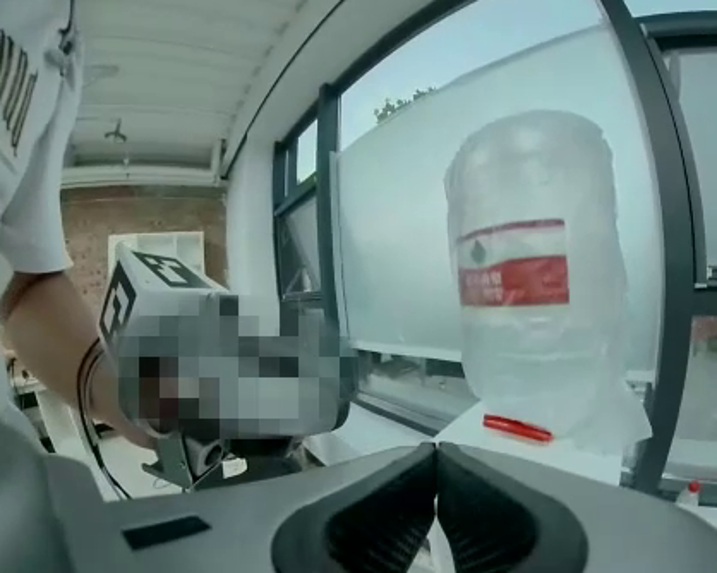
- Is the spot at pixel [647, 431] further back in the scene than the spot at pixel [414, 404]?
- No.
- So how far is the spot at pixel [580, 138] from the spot at pixel [647, 431]?
- 38.7 cm.
- Pick the nearer of the spot at pixel [287, 217] and the spot at pixel [527, 230].
- The spot at pixel [527, 230].
- Would the spot at pixel [580, 138] be more than 17 cm from the camera in this shot?
- Yes.
